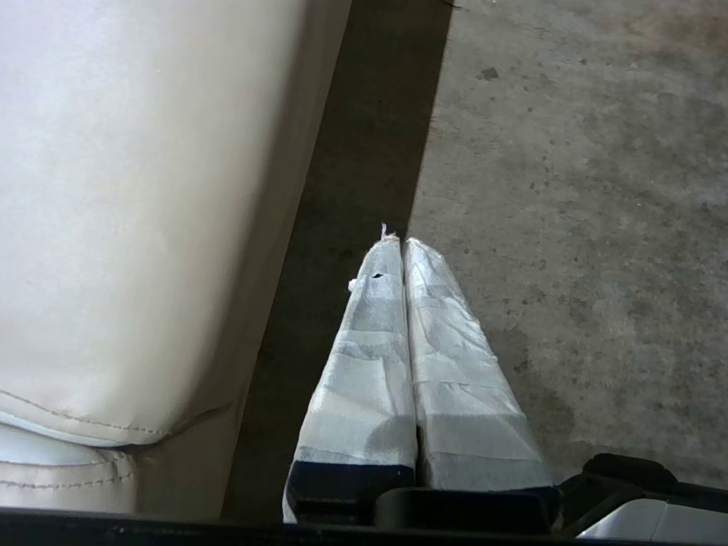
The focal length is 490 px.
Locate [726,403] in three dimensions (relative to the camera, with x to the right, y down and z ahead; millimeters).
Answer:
(480, 173, 651)

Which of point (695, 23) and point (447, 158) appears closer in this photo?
point (447, 158)

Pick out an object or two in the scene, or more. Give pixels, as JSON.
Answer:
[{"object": "cream sofa", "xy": [59, 190]}]

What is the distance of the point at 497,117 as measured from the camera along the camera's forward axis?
0.703 metres

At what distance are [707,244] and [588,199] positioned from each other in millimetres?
177

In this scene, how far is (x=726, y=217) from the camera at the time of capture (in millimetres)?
696

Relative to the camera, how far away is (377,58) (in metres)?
0.707

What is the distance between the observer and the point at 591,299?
26.18 inches

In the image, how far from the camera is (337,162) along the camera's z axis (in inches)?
26.59

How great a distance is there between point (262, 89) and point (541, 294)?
0.520 m

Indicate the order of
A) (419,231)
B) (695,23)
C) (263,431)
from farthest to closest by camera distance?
(695,23) > (419,231) > (263,431)

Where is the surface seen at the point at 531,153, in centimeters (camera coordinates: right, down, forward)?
(23.6, -16.7, 69.6)

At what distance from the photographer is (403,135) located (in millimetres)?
689

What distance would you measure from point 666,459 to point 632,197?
351 mm

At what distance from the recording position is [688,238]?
0.687 m

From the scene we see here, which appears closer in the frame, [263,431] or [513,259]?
[263,431]

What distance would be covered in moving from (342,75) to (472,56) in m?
0.190

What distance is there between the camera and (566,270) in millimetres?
670
